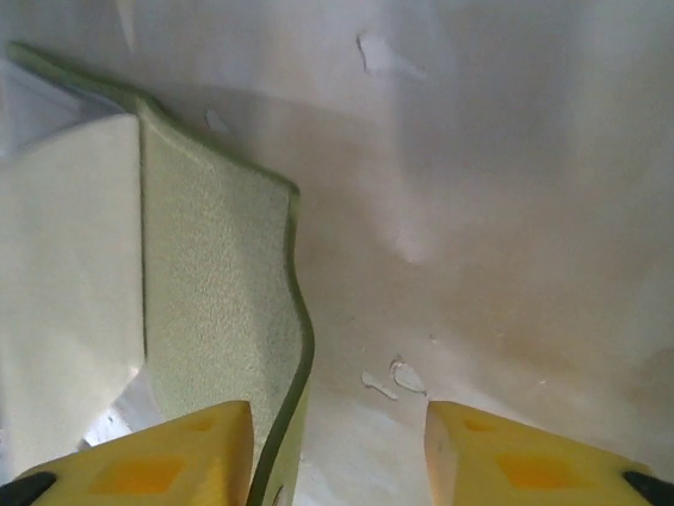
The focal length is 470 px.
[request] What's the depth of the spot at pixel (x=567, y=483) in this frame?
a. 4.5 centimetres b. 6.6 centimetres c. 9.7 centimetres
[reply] b
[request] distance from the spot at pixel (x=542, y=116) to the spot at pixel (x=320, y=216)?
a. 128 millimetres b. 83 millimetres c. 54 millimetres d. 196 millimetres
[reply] c
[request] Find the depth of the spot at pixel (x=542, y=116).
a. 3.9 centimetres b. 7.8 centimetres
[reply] b
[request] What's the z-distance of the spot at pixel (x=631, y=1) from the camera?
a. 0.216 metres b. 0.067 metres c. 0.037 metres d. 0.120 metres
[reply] b
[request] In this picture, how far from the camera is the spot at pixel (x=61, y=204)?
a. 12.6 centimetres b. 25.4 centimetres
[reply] a
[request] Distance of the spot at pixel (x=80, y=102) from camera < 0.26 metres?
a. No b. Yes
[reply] b
